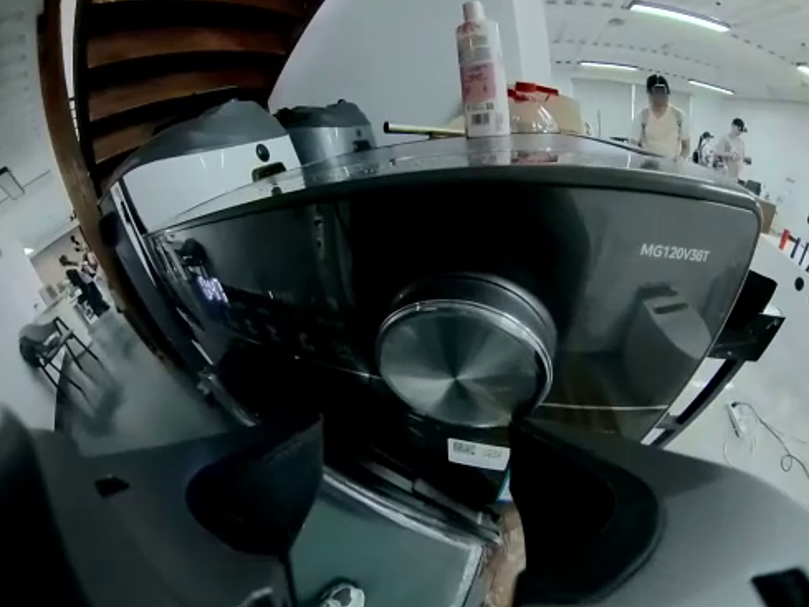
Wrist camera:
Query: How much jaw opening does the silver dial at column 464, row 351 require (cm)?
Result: In reality, the silver dial at column 464, row 351 is 5.8 cm wide.
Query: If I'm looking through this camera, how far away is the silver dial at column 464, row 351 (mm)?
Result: In camera coordinates, the silver dial at column 464, row 351 has a depth of 77 mm.
